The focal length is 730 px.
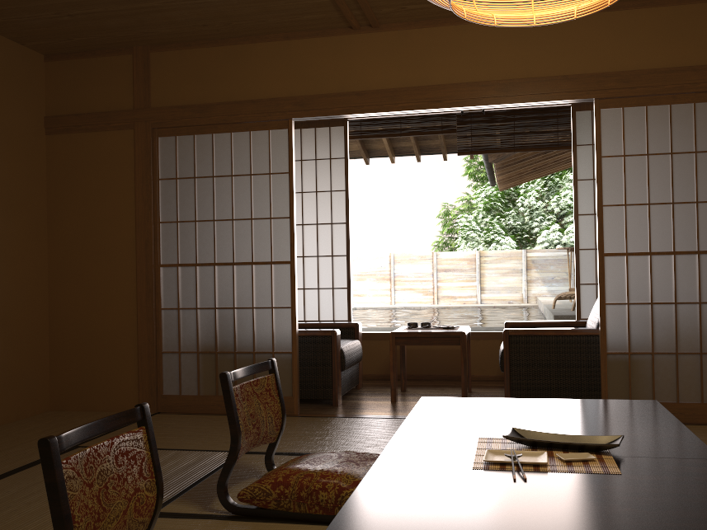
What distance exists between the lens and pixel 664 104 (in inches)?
170

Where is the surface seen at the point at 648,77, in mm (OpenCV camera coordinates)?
(1739, -1107, 4293)

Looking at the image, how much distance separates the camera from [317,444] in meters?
3.94

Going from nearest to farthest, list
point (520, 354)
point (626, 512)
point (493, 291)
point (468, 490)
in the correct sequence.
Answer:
point (626, 512), point (468, 490), point (520, 354), point (493, 291)

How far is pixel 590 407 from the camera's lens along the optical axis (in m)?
2.94

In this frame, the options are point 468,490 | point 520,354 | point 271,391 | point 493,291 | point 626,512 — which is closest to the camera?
point 626,512

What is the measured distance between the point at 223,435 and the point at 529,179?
7.69 meters

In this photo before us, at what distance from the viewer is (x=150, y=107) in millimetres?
4984

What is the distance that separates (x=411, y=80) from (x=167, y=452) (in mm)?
2644

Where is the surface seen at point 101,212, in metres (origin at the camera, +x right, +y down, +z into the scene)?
(-1.74, -0.36, 5.07)

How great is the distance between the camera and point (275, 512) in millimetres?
2746

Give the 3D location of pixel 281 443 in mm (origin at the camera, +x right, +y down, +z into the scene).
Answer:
(-391, 972, 3994)

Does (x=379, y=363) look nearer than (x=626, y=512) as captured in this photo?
No

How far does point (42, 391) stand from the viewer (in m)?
5.06

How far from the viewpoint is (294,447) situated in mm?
3889

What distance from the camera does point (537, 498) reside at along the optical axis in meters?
1.78

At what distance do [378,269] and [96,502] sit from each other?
10.7m

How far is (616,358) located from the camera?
6.94m

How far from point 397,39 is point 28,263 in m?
2.87

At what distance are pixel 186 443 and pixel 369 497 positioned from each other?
2.43 meters

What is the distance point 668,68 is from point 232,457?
3324mm

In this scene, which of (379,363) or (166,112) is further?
(379,363)

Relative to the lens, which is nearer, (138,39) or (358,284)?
(138,39)
